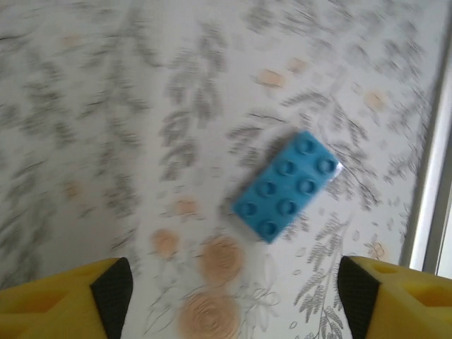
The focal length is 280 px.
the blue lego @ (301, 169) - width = 30 millimetres
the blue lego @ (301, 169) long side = 62 millimetres
